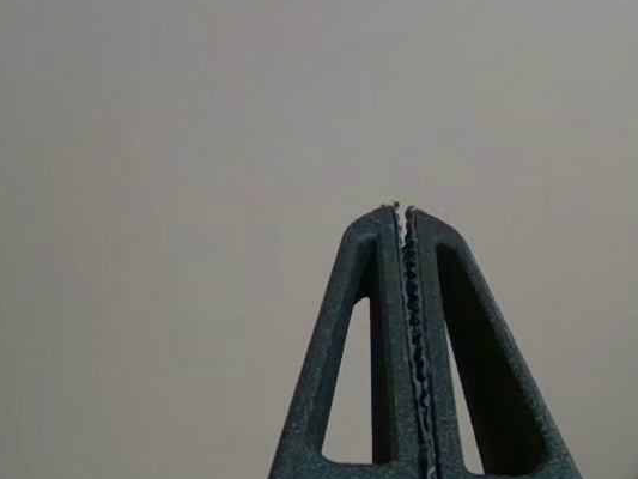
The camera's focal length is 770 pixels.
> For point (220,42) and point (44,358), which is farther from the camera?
point (44,358)
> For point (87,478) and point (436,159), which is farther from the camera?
point (87,478)
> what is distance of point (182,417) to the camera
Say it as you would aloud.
twenty-nine inches
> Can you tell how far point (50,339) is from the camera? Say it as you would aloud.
twenty-seven inches
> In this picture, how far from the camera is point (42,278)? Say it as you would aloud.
twenty-six inches
